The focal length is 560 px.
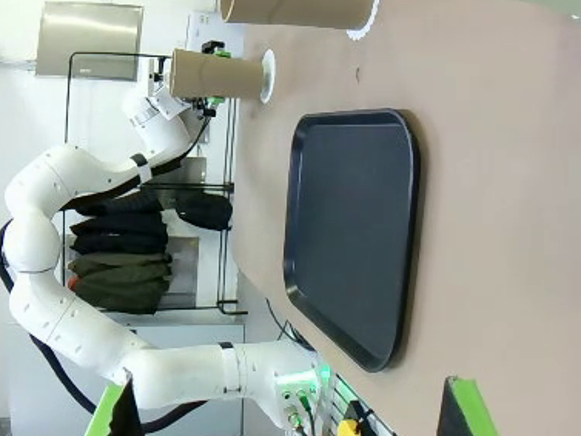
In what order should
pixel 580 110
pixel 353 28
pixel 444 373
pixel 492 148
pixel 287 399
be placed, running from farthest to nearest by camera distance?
pixel 287 399 → pixel 353 28 → pixel 444 373 → pixel 492 148 → pixel 580 110

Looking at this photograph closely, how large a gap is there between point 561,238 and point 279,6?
376 mm

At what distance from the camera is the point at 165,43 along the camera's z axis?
13.809 feet

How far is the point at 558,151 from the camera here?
13.19 inches

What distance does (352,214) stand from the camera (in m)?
0.632

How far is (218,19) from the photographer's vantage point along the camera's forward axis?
13.720 ft

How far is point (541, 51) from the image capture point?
0.346 meters

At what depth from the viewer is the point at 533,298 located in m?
0.353

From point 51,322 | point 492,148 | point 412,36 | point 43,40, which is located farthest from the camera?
point 43,40

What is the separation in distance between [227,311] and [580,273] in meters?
4.432

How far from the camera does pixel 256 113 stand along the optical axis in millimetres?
1034

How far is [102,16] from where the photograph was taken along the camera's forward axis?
4.021m

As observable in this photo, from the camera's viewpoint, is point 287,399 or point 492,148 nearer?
point 492,148

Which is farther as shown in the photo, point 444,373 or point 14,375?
point 14,375

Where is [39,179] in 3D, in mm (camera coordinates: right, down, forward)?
(-478, -77, 993)

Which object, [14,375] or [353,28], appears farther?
[14,375]

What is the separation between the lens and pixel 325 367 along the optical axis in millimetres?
1022

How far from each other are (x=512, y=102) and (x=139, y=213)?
12.732 ft

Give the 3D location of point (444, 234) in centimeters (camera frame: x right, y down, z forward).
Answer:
(13.0, 1.4, 46.0)

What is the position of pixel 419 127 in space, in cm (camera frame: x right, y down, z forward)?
(11.8, -8.4, 49.9)

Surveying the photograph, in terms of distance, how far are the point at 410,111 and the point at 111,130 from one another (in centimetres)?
400.2

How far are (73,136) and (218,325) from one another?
1894 mm

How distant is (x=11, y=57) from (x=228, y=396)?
382.1 cm
